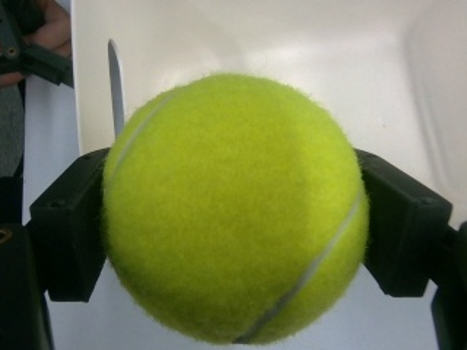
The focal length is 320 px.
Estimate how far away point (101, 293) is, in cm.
26.3
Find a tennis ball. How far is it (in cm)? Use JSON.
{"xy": [235, 203], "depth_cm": 6.6}
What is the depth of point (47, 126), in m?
0.302
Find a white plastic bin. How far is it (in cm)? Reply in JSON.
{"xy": [402, 61], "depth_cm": 26.5}
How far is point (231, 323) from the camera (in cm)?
6.6
